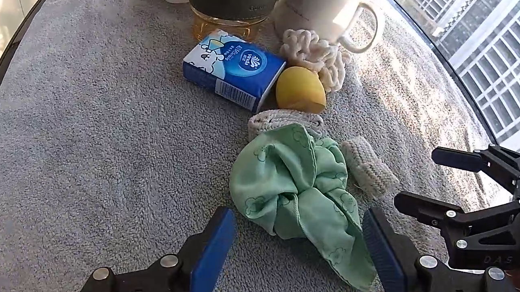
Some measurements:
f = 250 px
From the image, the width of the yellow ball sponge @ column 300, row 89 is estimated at 3.8 cm.
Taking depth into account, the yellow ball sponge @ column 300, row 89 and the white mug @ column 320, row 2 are 10.3 cm apart.
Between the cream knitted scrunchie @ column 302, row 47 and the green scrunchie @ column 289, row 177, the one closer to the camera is the green scrunchie.
